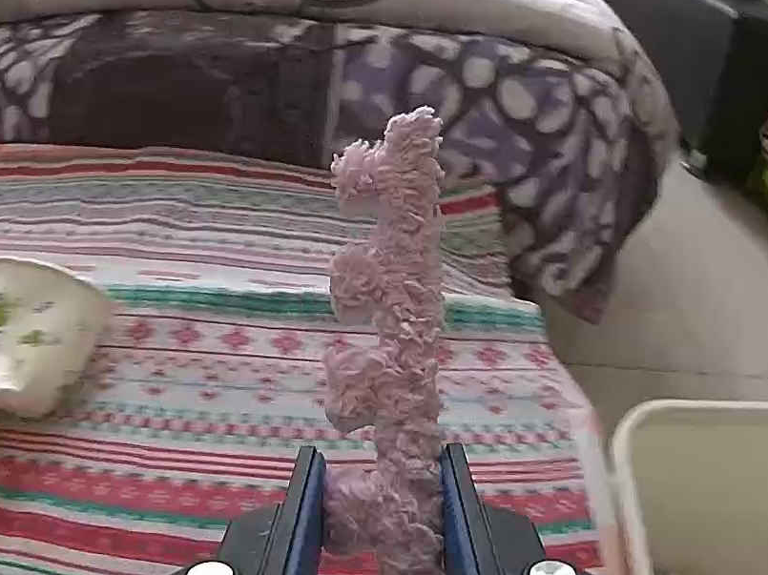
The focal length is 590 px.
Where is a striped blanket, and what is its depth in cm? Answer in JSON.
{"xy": [203, 512], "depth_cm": 24.7}
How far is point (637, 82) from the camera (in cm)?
52.1
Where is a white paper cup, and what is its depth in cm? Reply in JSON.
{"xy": [36, 336], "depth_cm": 26.6}
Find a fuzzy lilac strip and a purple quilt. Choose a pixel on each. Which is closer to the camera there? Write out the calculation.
Fuzzy lilac strip: at (389, 283), depth ≈ 13.8 cm
Purple quilt: at (222, 73), depth ≈ 45.3 cm
Depths: 13.8 < 45.3
Answer: fuzzy lilac strip
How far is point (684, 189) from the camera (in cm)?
107.2
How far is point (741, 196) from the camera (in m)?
1.089
